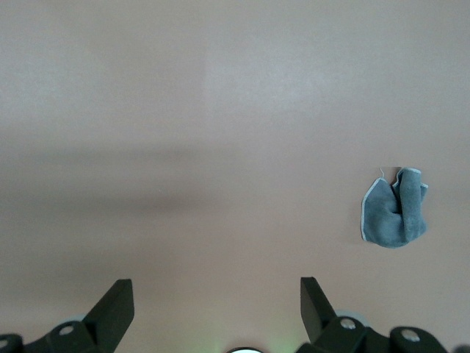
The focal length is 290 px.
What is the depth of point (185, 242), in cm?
61.7
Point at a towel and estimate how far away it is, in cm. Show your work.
Pixel: (392, 223)
Edges: (393, 248), (395, 182)
Span in pixels = sqrt((395 - 393)^2 + (248 - 182)^2) = 66 px
Real span: about 14.4 cm
Distance from the camera = focal length * real span / span in pixels = 290 * 14.4 / 66 = 63.3 cm
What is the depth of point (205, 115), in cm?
55.4
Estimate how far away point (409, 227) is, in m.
0.58
